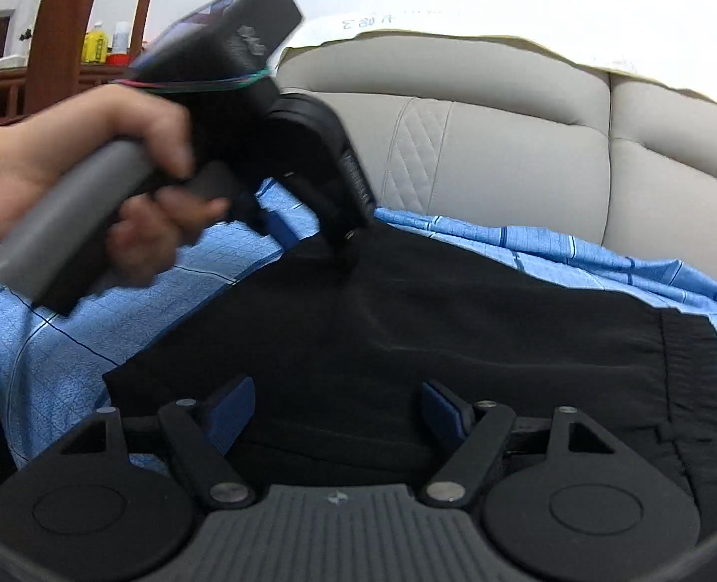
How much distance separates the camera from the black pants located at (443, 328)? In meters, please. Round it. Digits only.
0.18
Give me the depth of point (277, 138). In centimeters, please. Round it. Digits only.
15
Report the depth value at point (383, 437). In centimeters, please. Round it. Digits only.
12
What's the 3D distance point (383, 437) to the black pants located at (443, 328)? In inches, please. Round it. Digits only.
3
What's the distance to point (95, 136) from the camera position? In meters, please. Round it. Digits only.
0.10
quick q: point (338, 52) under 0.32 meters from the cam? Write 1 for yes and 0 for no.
0
